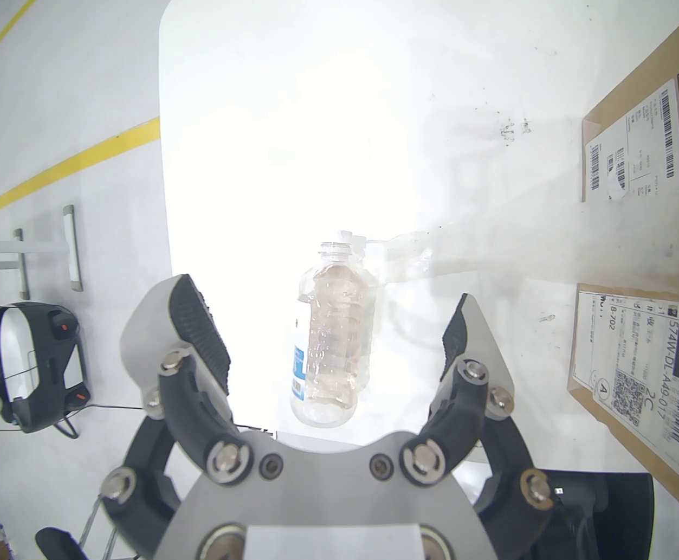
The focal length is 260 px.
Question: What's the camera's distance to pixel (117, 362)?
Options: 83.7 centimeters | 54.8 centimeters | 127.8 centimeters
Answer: 127.8 centimeters

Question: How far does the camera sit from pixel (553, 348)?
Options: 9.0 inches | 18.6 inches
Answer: 9.0 inches

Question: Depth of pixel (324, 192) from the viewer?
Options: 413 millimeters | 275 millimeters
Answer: 275 millimeters

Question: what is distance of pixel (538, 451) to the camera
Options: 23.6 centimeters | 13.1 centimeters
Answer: 23.6 centimeters

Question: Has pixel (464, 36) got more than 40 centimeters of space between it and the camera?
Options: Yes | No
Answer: No

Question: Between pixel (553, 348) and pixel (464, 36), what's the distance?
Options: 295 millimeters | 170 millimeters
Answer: 295 millimeters

